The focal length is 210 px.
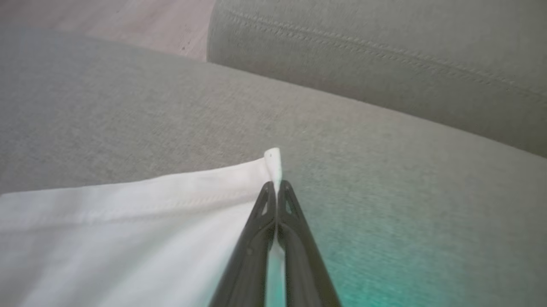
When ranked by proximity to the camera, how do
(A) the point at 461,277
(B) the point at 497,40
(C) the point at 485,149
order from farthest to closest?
(B) the point at 497,40
(C) the point at 485,149
(A) the point at 461,277

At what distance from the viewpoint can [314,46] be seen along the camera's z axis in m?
0.219

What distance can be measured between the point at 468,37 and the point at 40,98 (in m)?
0.364

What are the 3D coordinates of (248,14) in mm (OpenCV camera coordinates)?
(-29, -173, 229)

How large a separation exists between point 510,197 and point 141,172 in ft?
0.622

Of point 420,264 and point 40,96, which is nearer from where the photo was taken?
point 420,264

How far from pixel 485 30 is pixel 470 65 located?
0.150 ft

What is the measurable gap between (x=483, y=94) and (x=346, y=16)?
0.509 feet

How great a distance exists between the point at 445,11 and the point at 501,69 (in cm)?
8.2

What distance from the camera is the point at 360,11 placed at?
0.697ft

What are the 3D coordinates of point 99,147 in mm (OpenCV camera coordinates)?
(-92, -12, 109)

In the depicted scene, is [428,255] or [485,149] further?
[485,149]

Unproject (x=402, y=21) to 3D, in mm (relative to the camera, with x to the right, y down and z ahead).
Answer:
(130, -152, 206)

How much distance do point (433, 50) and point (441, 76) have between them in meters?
0.027

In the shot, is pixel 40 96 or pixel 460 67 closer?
pixel 40 96

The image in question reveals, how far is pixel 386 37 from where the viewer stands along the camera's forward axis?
0.206 metres

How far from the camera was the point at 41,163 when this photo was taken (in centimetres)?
10.8

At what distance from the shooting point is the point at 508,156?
0.383 ft

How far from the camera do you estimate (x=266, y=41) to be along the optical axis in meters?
0.228

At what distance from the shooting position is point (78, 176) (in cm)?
10.3

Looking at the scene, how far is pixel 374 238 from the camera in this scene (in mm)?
93

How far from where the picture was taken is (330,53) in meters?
0.217

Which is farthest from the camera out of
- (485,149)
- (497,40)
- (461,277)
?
(497,40)
